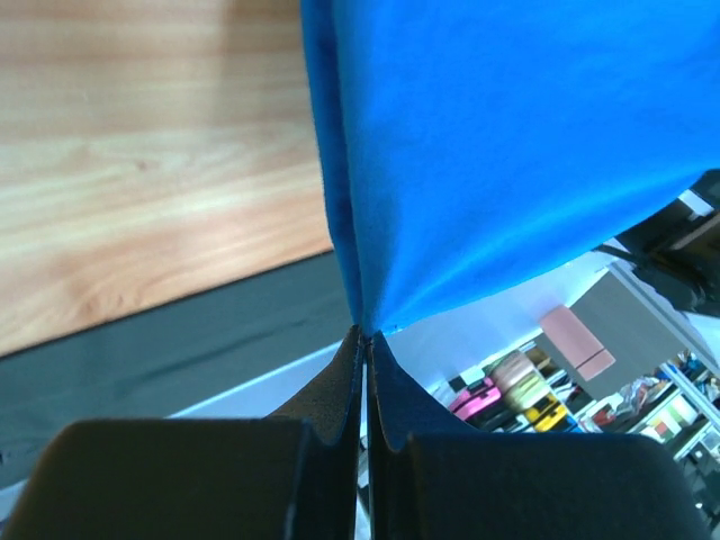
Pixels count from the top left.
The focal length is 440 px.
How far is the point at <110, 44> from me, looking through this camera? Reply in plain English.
That's 11.3 cm.
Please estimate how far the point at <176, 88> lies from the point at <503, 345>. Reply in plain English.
Estimated: 81.8 cm.
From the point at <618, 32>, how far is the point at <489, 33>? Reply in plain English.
I'd say 6.9 cm.
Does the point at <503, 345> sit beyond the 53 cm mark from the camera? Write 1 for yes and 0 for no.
1
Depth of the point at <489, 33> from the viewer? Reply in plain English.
I'd estimate 14.2 cm.
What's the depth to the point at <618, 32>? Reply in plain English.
That's 17.2 cm.
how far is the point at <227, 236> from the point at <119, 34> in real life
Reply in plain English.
I get 9.4 cm.
